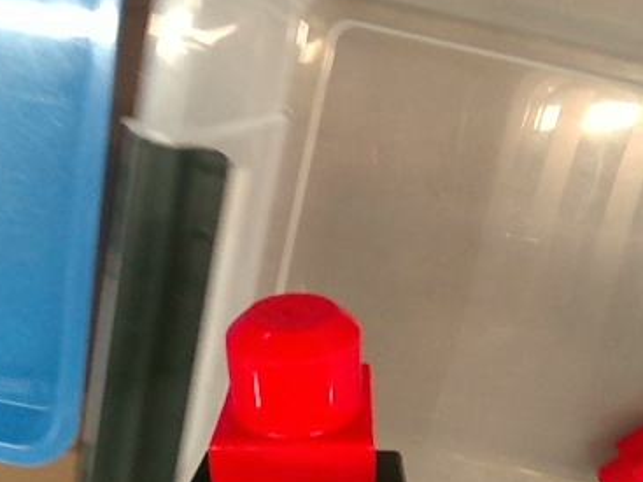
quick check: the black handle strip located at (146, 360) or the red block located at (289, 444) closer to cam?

the red block

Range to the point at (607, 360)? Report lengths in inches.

15.8 in

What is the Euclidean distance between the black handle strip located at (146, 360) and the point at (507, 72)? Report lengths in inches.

9.8 in

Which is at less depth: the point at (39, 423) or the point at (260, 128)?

the point at (260, 128)

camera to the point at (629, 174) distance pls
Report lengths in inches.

14.8 in

